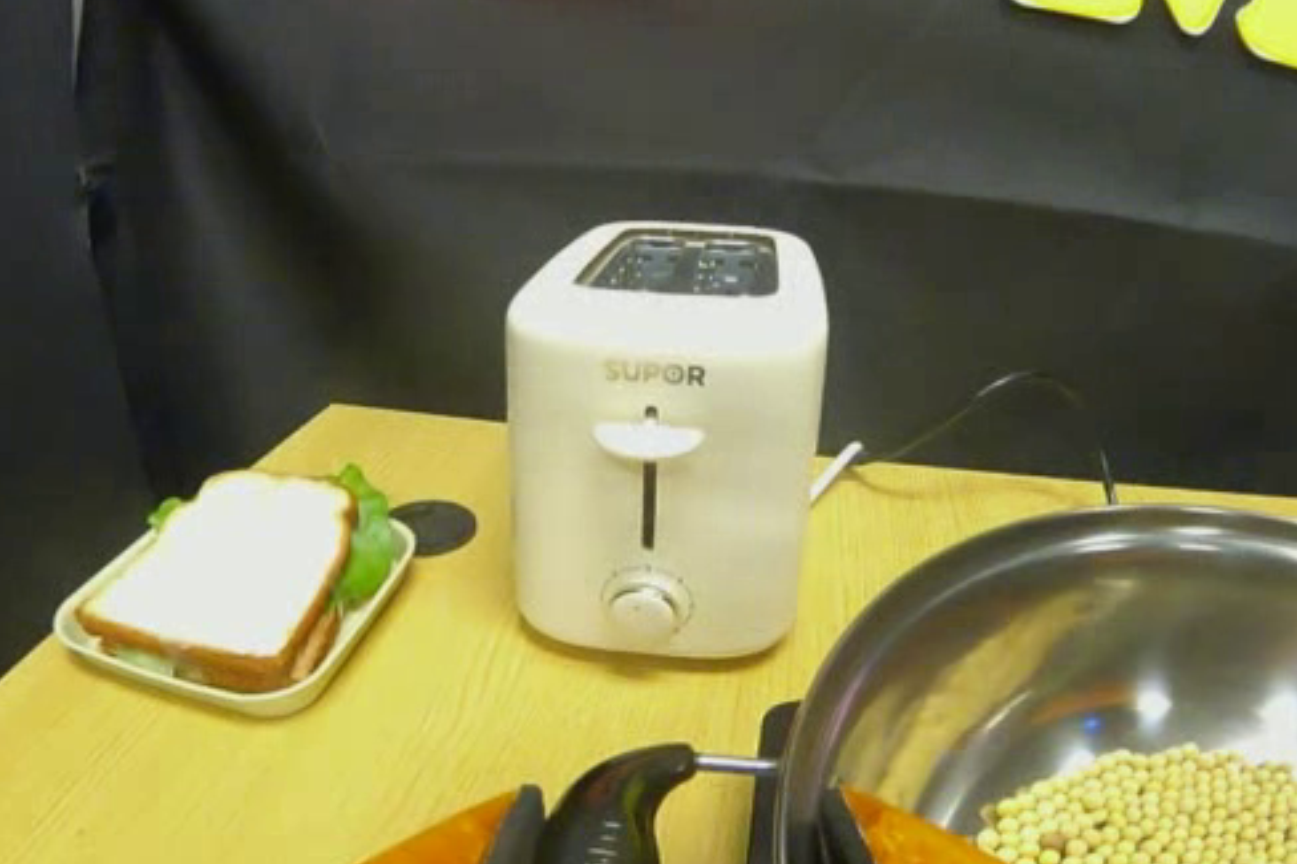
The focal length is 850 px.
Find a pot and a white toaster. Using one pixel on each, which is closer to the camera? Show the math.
Pot: at (1130, 626), depth ≈ 21.8 cm
White toaster: at (671, 320), depth ≈ 28.7 cm
Comparison: 21.8 < 28.7
Answer: pot
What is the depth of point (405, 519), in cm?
42.2
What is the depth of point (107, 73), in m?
0.46
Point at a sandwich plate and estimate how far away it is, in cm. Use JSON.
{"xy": [115, 660], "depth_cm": 26.1}
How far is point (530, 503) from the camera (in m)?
0.32
